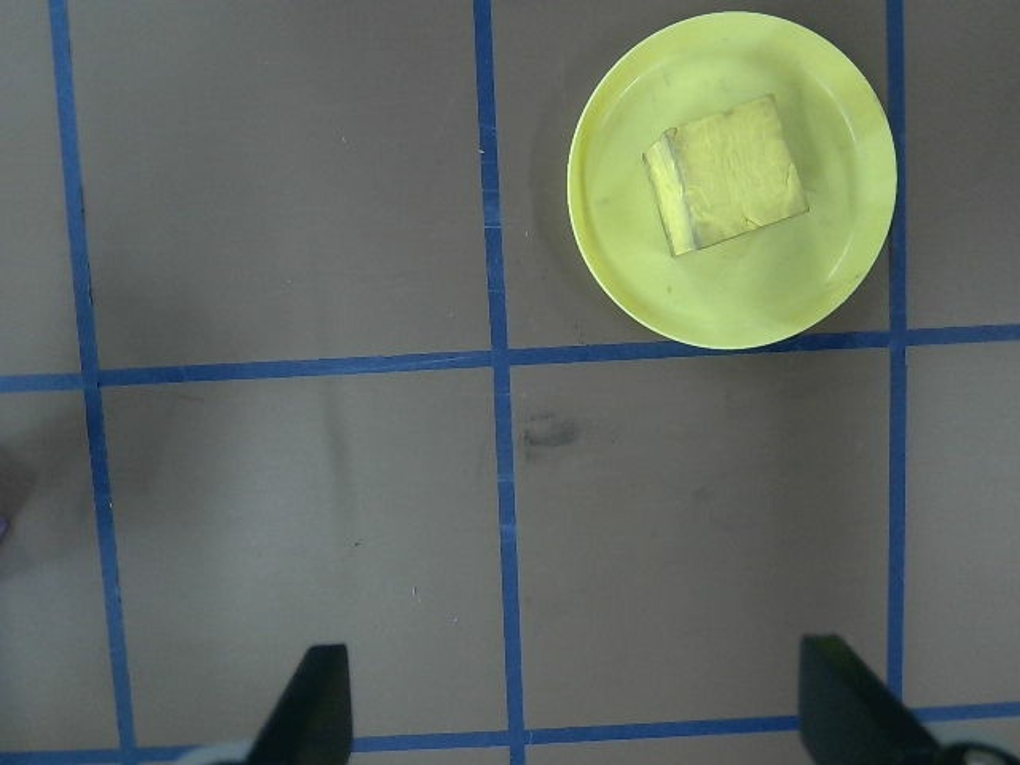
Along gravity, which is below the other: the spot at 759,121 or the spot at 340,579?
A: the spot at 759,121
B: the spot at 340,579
B
